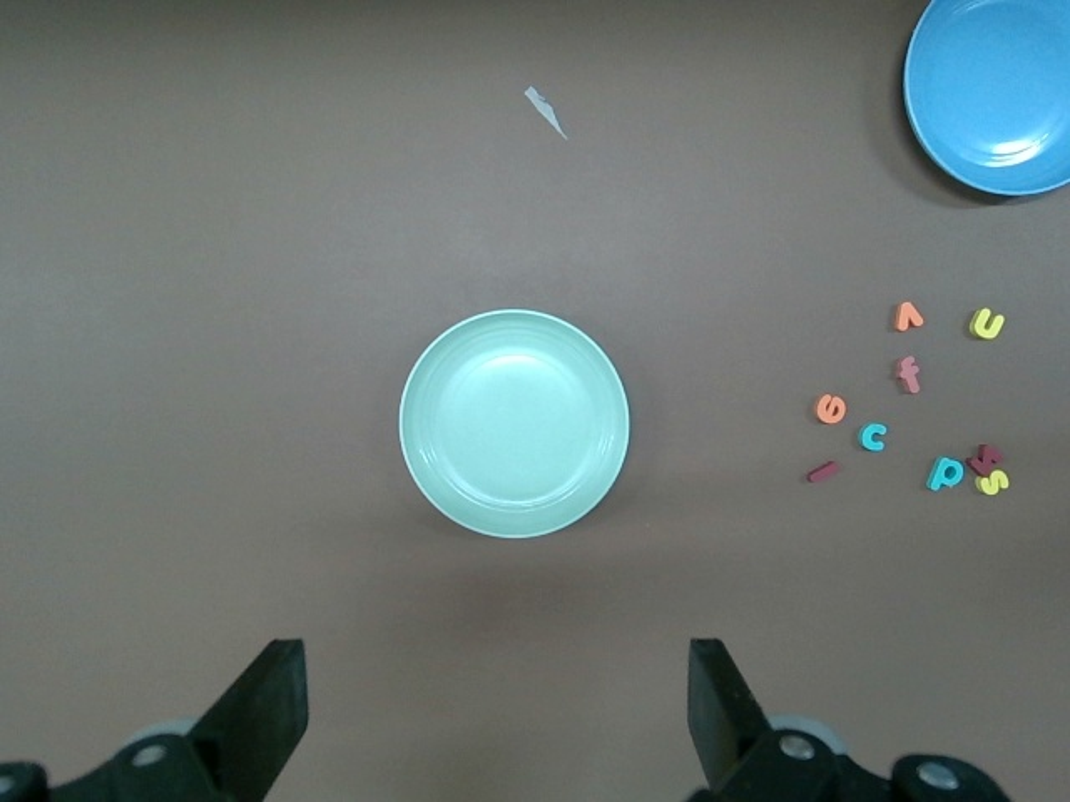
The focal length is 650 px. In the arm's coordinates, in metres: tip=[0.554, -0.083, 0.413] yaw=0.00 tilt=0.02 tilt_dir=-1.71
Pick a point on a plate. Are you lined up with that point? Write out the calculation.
Plate: pixel (514, 401)
Going straight down, the gripper lands at: (530, 427)
Offset right in the image ≈ -0.014 m
Offset up in the image ≈ 0.023 m
Image right, in the arm's axes = (cos(yaw), sin(yaw)) = (cos(0.00), sin(0.00)) = (1.000, 0.000)
Image up, in the arm's axes = (-sin(yaw), cos(yaw)) = (0.000, 1.000)
Move = offset right × image right + offset up × image up = -0.014 × (1.000, 0.000) + 0.023 × (0.000, 1.000) = (-0.014, 0.023) m
New position = tip + move = (0.554, -0.083) + (-0.014, 0.023) = (0.540, -0.060) m
Length of the move = √((-0.014)² + 0.023²) = 0.027 m
Lined up (within 0.02 m)? 0.027 ≥ 0.02, so no
